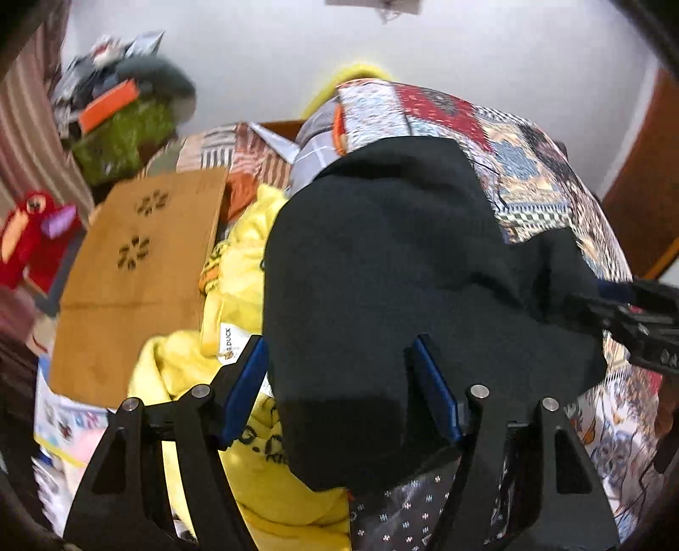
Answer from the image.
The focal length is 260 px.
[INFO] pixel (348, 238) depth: 157 mm
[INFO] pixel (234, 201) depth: 550 mm
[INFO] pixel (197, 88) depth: 922 mm
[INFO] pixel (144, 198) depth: 423 mm
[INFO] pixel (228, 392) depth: 70 mm
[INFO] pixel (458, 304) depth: 141 mm
